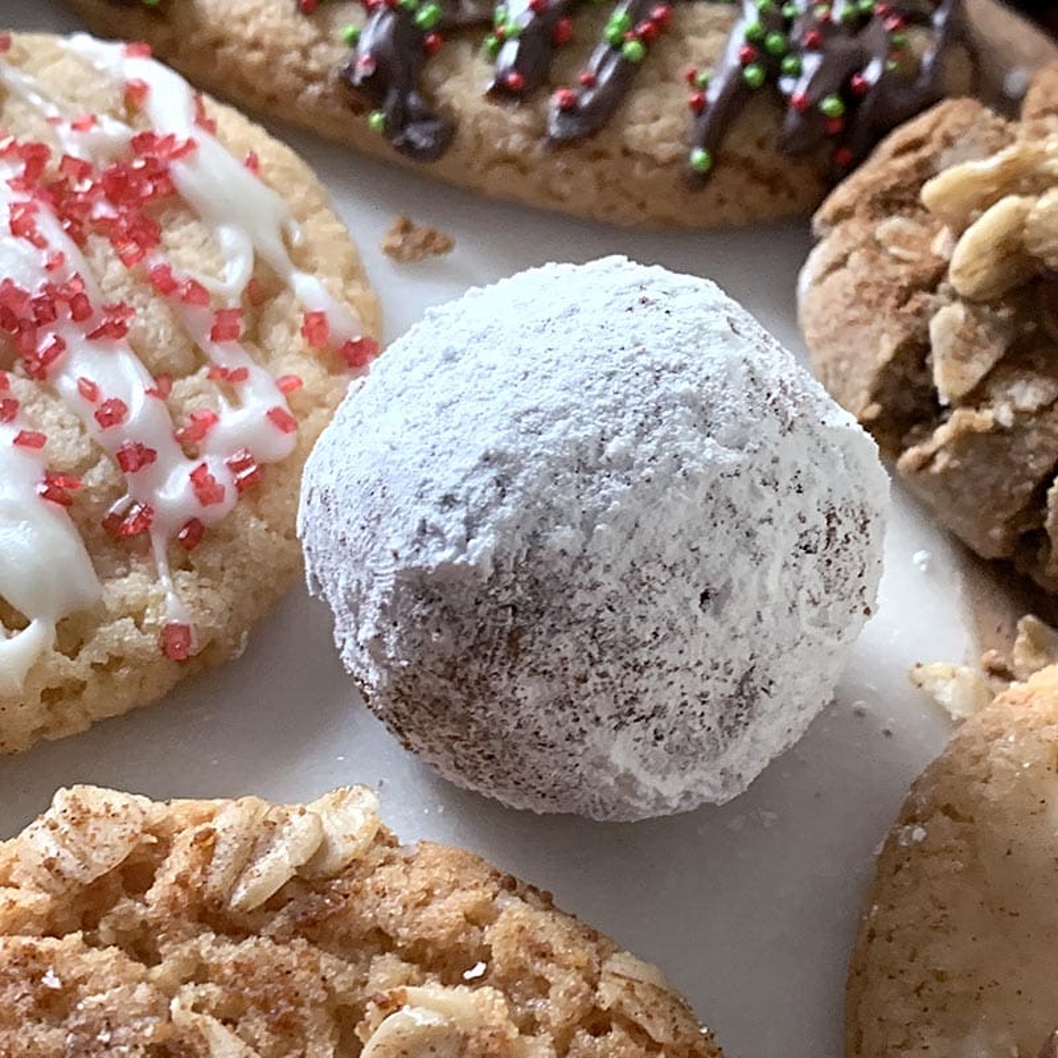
1. Is the snowball cookie located at (x=593, y=540) more distant from the camera than 9 inches? True or false?
false
2. Which is closer: point (x=533, y=746), point (x=165, y=244)?
point (x=533, y=746)
3. Distance, the snowball cookie located at (x=593, y=540) to point (x=762, y=70)? [inches] A rough figure will do.
2
